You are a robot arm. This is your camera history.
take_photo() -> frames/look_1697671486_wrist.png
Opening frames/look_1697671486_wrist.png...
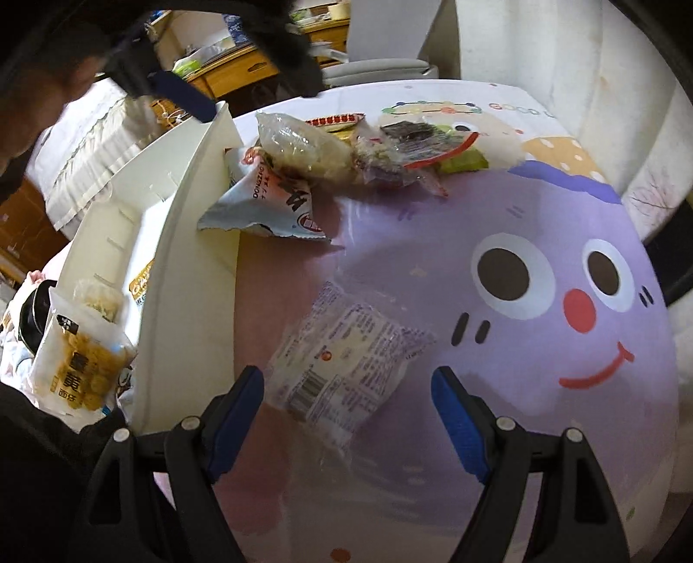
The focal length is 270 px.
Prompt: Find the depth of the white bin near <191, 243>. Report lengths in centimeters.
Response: 13.7 centimetres

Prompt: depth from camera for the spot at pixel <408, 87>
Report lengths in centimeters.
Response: 29.9 centimetres

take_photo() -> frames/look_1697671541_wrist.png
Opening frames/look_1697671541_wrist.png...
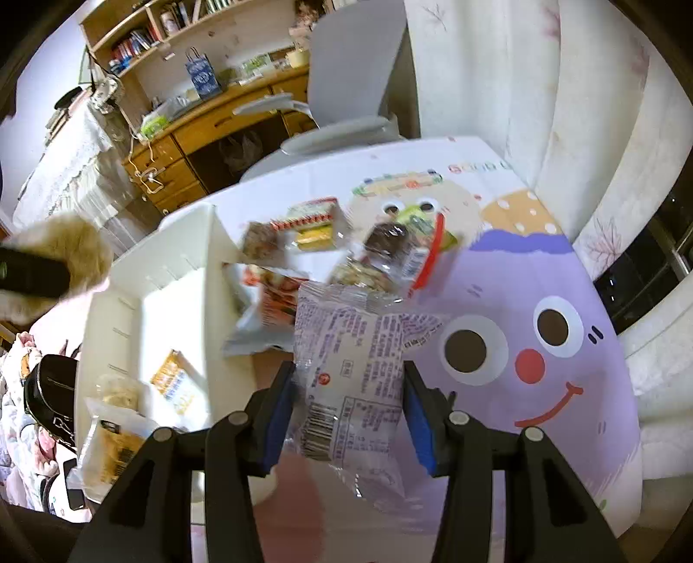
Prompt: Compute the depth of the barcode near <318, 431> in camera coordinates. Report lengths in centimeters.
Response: 9.1 centimetres

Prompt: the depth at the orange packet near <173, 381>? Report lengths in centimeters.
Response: 23.4 centimetres

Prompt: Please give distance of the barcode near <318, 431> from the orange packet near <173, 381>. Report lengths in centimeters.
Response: 23.2 centimetres

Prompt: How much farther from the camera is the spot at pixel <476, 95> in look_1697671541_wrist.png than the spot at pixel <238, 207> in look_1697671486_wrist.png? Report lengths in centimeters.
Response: 16.7 centimetres

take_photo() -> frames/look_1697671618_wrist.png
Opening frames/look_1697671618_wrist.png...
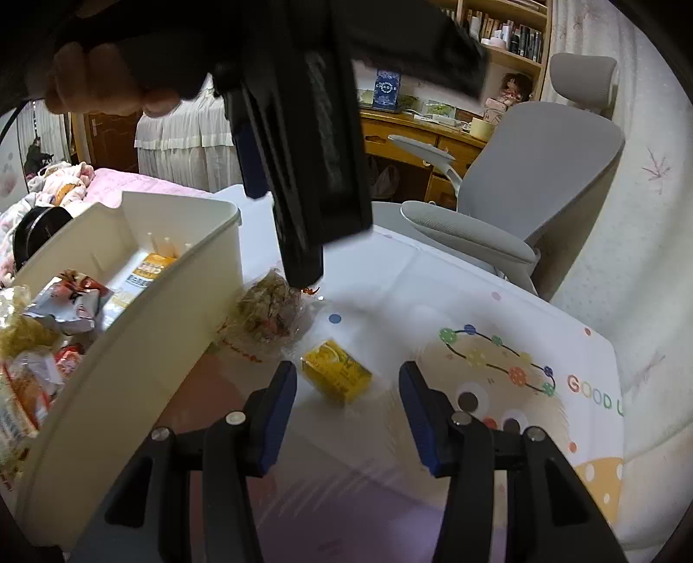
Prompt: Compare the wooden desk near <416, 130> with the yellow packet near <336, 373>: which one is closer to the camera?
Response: The yellow packet

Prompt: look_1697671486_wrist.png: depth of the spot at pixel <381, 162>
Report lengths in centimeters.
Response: 17.7 centimetres

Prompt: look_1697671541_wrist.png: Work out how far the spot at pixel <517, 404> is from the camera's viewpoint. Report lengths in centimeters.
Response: 18.1 centimetres

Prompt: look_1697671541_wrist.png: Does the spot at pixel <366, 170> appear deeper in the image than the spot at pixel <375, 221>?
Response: Yes

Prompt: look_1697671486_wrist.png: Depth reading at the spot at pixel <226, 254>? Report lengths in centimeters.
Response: 18.2 centimetres

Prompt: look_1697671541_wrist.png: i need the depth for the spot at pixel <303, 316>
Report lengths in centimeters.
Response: 11.8 centimetres

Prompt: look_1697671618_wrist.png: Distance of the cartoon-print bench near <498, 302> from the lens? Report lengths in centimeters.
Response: 25.4 centimetres

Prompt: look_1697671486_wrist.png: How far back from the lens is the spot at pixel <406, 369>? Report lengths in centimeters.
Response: 14.8 centimetres

